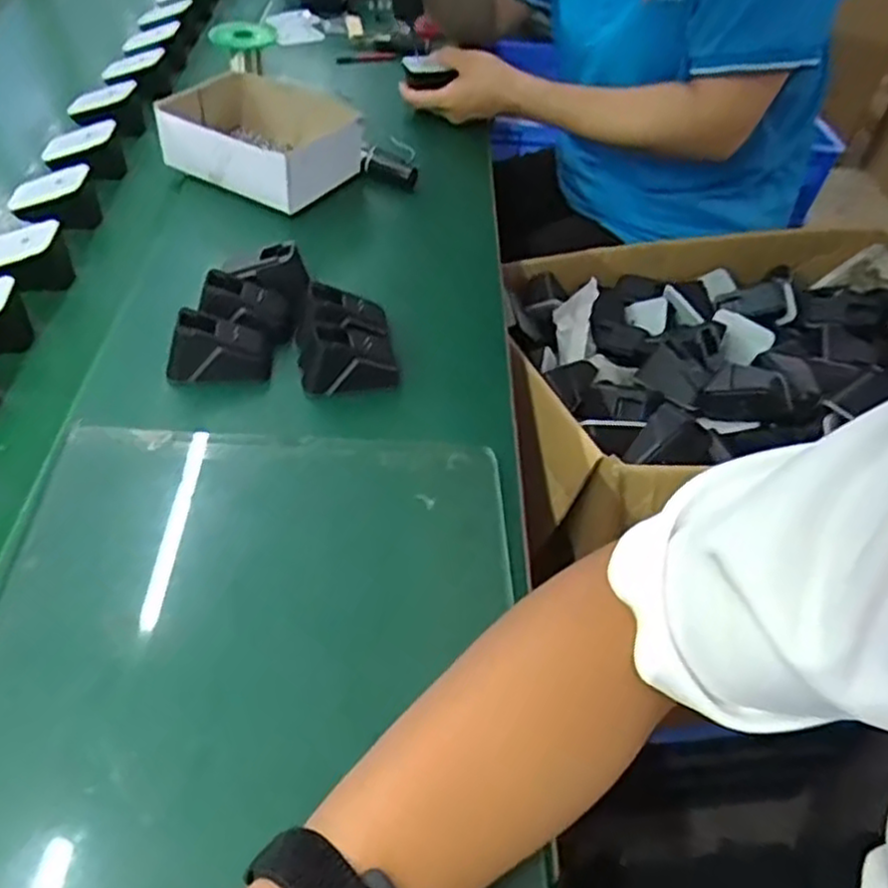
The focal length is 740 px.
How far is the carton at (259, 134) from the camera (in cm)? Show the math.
Opposite edges: (156, 101), (351, 179)
True size ≈ 20.5 cm
Apparent size = √((351 − 156)² + (179 − 101)²) = 210 px
Depth = focal length × true size ÷ apparent size = 740 × 20.5 ÷ 210 = 72.2 cm
